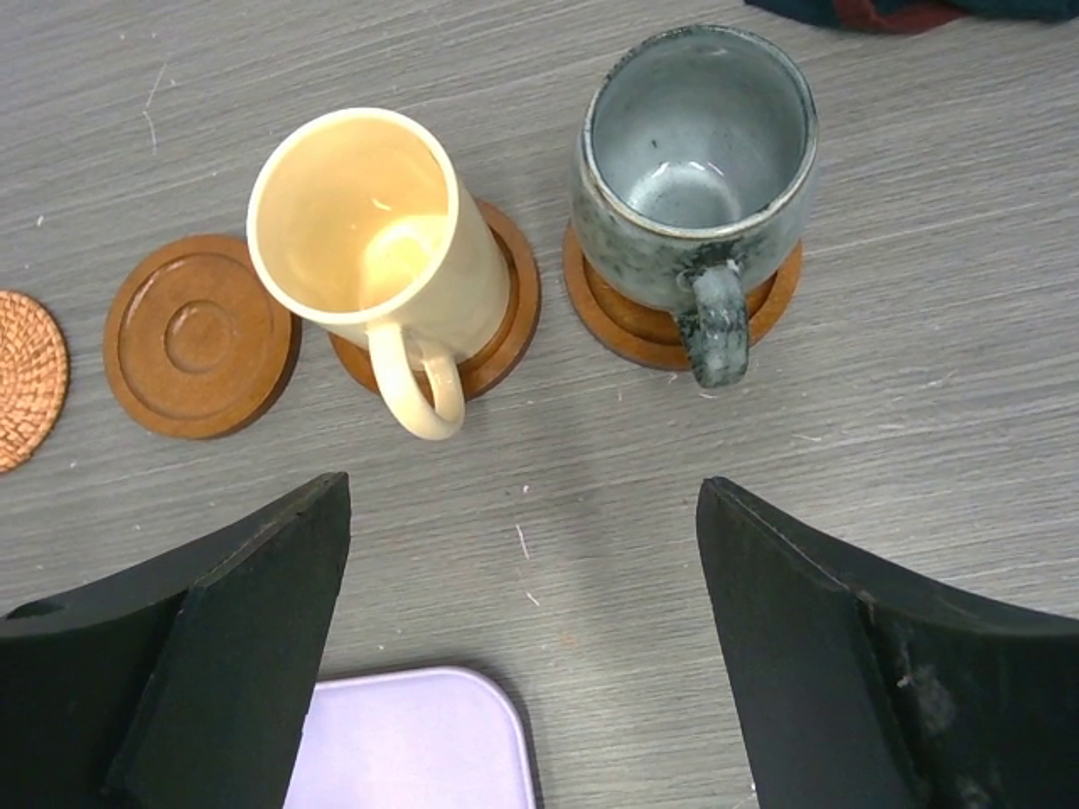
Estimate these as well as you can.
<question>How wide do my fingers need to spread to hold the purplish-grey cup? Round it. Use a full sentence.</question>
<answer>Width-wise, the purplish-grey cup comes in at 9 cm.</answer>
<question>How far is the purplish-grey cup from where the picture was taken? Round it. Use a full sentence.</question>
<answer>The purplish-grey cup appears at a camera distance of 30 cm.</answer>
